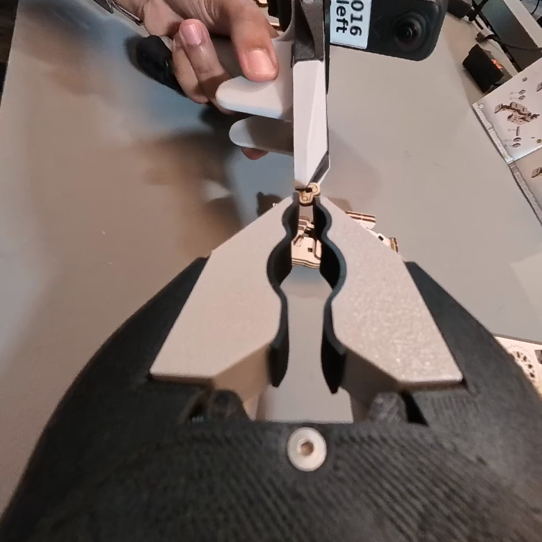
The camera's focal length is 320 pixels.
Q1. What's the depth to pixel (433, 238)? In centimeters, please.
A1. 25.1 cm

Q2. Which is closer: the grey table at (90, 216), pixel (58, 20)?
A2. The grey table at (90, 216)

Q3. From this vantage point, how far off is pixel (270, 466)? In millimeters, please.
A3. 53 mm

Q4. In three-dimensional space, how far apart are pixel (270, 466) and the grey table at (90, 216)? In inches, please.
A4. 7.3 in

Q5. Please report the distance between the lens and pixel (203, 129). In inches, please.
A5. 9.2 in

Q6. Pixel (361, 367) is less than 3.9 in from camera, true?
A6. Yes

